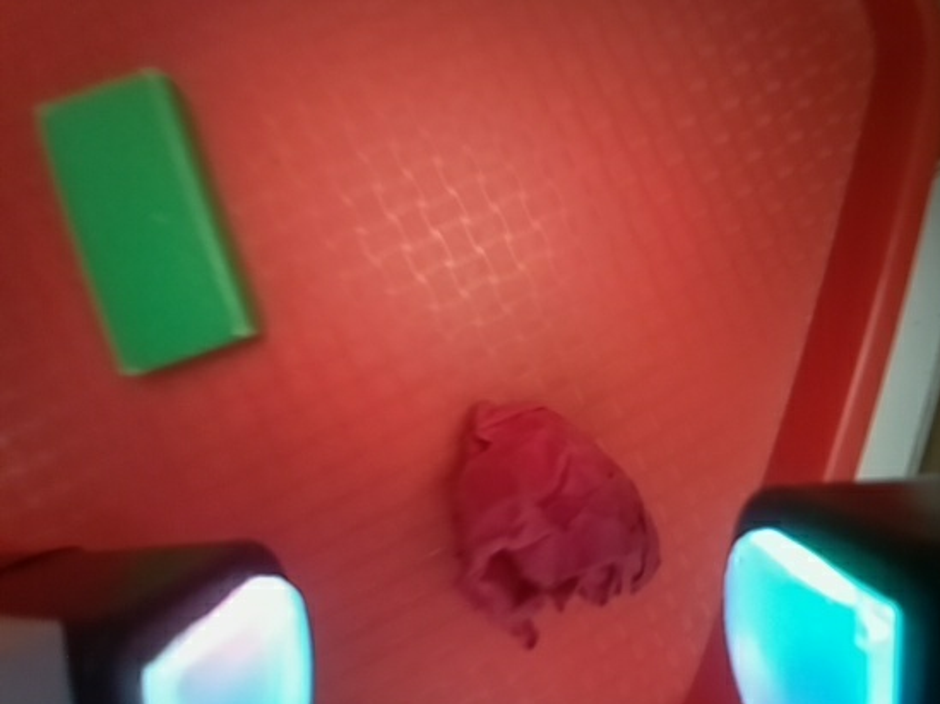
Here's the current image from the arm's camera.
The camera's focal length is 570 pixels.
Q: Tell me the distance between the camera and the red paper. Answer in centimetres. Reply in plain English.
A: As far as I can tell, the red paper is 10.7 cm from the camera.
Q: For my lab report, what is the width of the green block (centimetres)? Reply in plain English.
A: The green block is roughly 2.9 cm across.
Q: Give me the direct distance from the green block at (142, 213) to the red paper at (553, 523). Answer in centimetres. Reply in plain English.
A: In the real scene, the green block at (142, 213) and the red paper at (553, 523) are separated by 10.5 cm, point to point.
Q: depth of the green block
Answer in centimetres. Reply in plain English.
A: The green block is at a depth of 11.3 cm.
